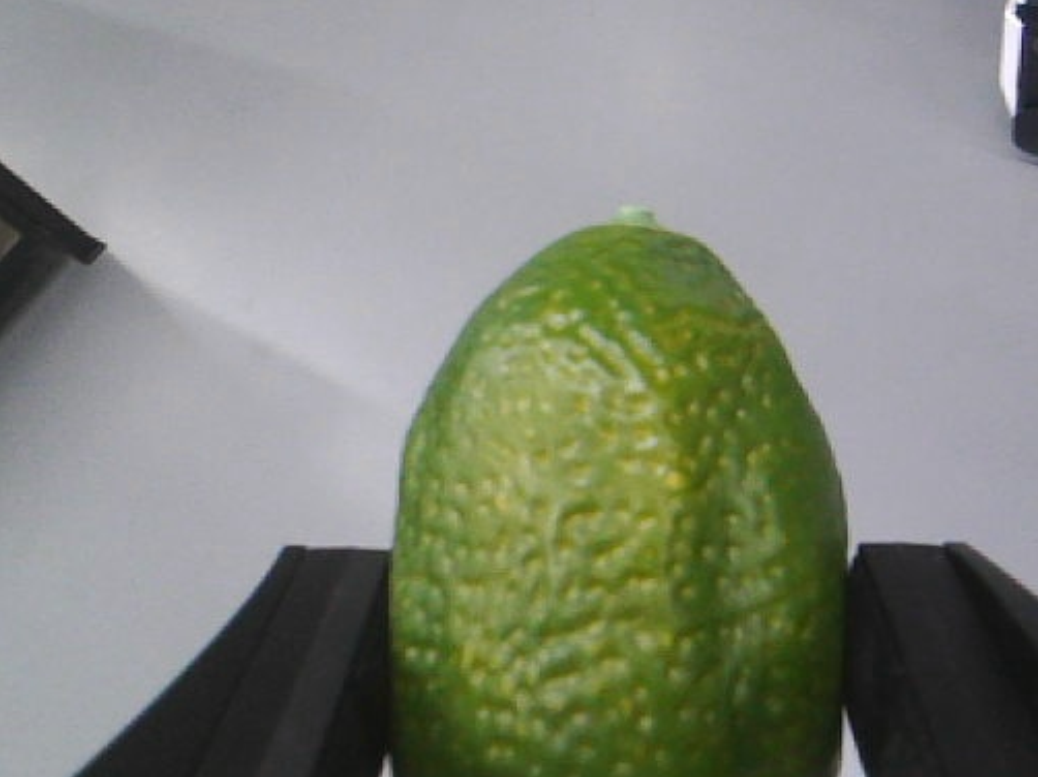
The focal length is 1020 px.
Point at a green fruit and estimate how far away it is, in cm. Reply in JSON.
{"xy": [617, 575], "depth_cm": 10.6}
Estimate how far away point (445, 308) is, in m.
1.643
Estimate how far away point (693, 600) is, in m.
0.107
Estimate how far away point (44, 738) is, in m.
1.461
